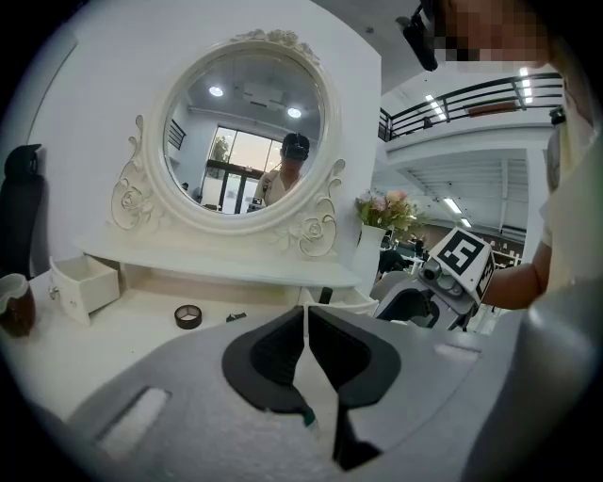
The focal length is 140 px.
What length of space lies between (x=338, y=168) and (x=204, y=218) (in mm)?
390

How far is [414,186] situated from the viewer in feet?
9.515

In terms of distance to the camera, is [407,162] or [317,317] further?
[407,162]

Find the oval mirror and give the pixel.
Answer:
(245, 140)

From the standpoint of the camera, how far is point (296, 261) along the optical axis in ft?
1.335

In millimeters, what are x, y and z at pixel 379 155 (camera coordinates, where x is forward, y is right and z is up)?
(2297, 1424, 1560)

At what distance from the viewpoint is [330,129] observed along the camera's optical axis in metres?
0.358

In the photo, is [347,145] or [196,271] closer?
[196,271]

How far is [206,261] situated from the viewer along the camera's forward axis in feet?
0.882

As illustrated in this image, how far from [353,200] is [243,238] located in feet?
1.217

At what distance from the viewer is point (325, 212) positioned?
1.362 feet

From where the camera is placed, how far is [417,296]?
17.9 cm

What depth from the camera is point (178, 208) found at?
0.270m

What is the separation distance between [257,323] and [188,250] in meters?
0.332

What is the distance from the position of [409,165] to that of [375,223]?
8.857 ft

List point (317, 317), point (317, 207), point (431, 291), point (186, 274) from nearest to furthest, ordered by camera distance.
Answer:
point (317, 317) < point (431, 291) < point (186, 274) < point (317, 207)

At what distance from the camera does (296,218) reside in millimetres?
390

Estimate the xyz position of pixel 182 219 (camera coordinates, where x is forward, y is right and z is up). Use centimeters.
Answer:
(27.9, -29.1, 4.4)
